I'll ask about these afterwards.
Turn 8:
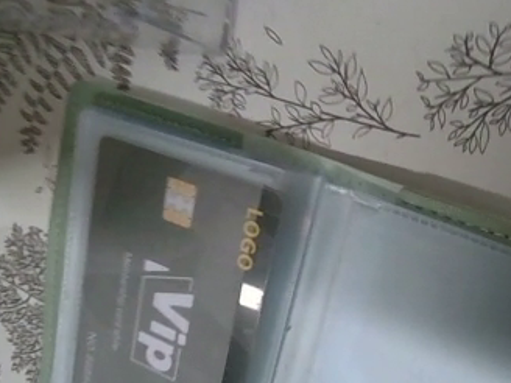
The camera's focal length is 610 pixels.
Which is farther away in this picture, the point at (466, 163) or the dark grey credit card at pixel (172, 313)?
dark grey credit card at pixel (172, 313)
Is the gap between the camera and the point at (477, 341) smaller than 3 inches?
nope
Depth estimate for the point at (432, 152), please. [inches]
5.1
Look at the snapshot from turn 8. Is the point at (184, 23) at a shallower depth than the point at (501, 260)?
nope
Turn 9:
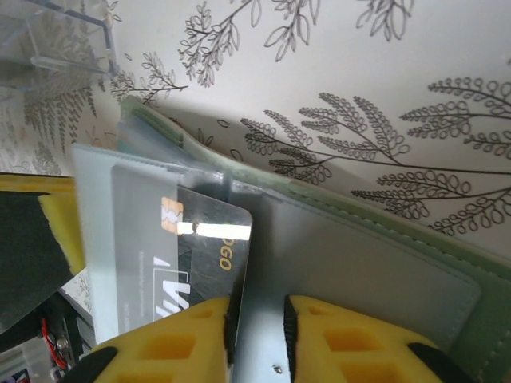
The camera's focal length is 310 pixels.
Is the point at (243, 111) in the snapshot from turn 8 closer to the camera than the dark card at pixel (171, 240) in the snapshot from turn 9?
nope
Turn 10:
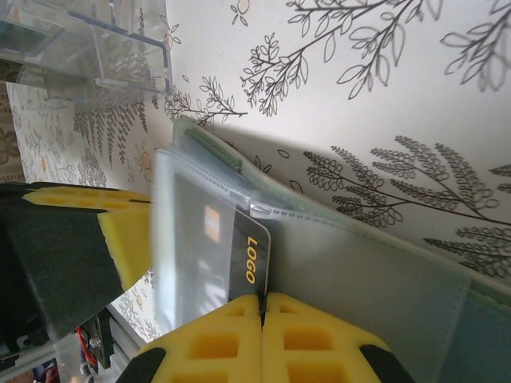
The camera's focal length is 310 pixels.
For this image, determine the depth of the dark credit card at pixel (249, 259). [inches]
3.5
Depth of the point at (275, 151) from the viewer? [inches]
4.2
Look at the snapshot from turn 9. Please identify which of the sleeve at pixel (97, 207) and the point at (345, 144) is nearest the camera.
point at (345, 144)
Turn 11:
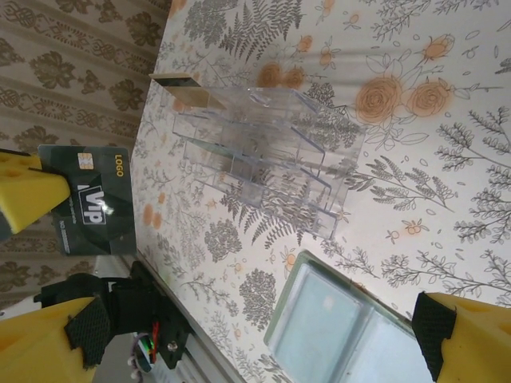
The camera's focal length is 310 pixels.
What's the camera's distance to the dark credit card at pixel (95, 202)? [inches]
8.4
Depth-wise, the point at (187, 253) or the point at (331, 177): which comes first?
point at (331, 177)
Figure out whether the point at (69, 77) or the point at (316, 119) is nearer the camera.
point at (316, 119)
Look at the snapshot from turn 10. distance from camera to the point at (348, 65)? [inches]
3.3
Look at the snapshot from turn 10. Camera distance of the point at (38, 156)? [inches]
16.0
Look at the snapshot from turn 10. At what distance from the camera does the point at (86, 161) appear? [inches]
10.3
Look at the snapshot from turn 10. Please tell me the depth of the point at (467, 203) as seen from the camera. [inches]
2.7
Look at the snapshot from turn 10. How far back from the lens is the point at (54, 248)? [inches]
4.6
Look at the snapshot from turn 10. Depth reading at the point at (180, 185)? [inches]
4.5
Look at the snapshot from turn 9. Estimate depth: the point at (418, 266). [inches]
2.7
